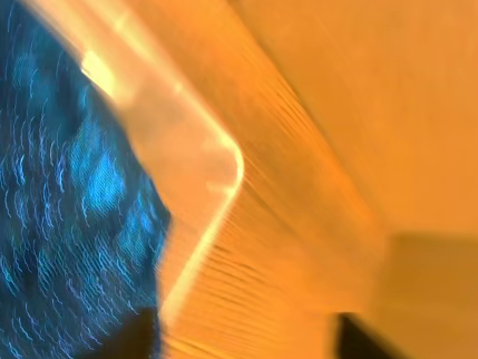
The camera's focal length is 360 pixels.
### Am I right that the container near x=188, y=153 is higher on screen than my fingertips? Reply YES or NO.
YES.

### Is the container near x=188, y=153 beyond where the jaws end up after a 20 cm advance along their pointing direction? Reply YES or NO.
YES

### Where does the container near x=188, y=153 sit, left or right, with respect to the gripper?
Left, I think.

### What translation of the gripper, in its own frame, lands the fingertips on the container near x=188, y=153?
It's 6.3 cm to the left, 6.5 cm down and 32.5 cm forward.

